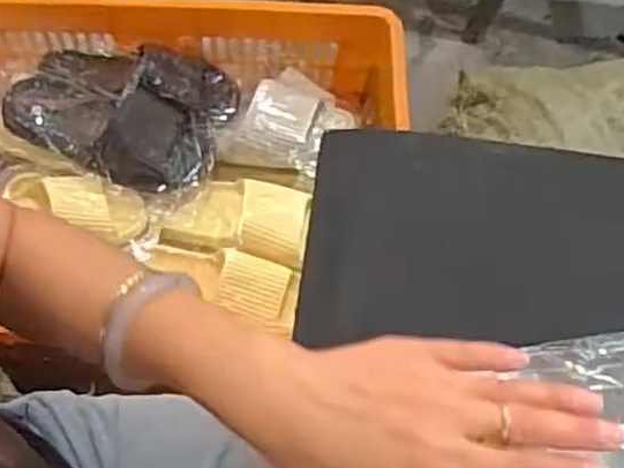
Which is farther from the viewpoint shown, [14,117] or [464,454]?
[14,117]

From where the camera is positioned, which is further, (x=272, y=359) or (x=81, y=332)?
(x=81, y=332)

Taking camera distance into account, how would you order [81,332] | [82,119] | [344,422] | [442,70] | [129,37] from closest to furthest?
1. [344,422]
2. [81,332]
3. [82,119]
4. [129,37]
5. [442,70]

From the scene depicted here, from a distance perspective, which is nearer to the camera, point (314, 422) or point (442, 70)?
point (314, 422)

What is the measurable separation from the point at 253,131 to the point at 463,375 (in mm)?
686

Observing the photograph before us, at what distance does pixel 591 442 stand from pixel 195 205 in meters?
0.692

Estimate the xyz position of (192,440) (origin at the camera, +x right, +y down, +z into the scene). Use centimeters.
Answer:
(-10.3, 17.8, 65.9)

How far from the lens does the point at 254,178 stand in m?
1.017

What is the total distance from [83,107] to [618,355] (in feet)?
2.486

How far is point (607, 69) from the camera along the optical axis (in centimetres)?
101.9

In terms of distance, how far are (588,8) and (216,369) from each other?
5.070 feet

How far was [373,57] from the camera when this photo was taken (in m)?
1.108

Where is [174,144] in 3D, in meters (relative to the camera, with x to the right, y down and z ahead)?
(-0.177, -0.115, 0.989)

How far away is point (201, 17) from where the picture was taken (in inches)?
41.38

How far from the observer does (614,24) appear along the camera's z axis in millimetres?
1644

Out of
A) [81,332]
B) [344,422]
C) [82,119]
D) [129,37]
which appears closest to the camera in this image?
[344,422]

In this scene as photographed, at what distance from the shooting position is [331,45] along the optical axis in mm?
1099

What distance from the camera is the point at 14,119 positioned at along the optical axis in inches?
38.62

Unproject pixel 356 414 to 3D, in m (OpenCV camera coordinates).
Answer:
(0.019, 0.078, 0.338)

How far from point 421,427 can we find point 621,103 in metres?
0.739

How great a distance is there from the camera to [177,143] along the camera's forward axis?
3.251 ft

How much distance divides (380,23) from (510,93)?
0.650ft

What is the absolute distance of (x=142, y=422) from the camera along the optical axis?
66.1cm
